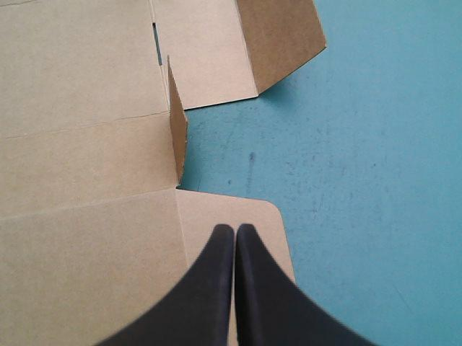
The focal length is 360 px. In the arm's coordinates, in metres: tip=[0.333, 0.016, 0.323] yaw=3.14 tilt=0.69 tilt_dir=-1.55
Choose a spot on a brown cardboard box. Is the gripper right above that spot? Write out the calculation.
Brown cardboard box: at (99, 232)
Going straight down, the gripper lands at: (232, 266)
Error right in the image ≈ -0.135 m
Error up in the image ≈ 0.032 m
Image right, in the arm's axes = (cos(yaw), sin(yaw)) = (cos(3.14), sin(3.14)) = (-1.000, 0.002)
Image up, in the arm's axes = (-sin(yaw), cos(yaw)) = (-0.002, -1.000)
Move = error right × image right + error up × image up = -0.135 × (-1.000, 0.002) + 0.032 × (-0.002, -1.000) = (0.135, -0.032) m
New position = tip + move = (0.333, 0.016) + (0.135, -0.032) = (0.468, -0.016) m
Distance to move = √(0.135² + (-0.032)²) = 0.139 m
Lined up (within 0.02 m)? 0.139 ≥ 0.02, so no
